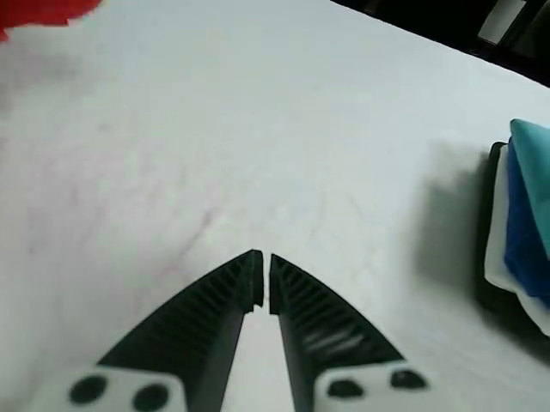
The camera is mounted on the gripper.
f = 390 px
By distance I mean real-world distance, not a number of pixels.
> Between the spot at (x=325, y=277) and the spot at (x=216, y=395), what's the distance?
That's roughly 11.4 cm.
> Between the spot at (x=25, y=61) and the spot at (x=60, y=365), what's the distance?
That's roughly 20.1 cm.
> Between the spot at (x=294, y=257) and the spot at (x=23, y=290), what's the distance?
That's roughly 12.5 cm.
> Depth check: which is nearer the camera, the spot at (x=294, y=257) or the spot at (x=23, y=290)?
The spot at (x=23, y=290), by the look of it.
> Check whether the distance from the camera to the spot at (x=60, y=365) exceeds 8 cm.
Yes.
